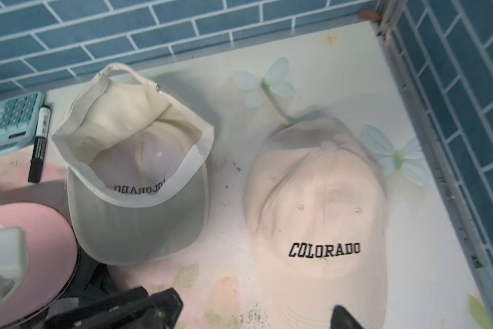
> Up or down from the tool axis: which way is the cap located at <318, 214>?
down
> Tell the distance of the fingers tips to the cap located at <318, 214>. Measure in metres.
0.223 metres
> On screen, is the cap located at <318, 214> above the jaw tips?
yes
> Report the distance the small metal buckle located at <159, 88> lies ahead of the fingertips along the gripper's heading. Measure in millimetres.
327 millimetres
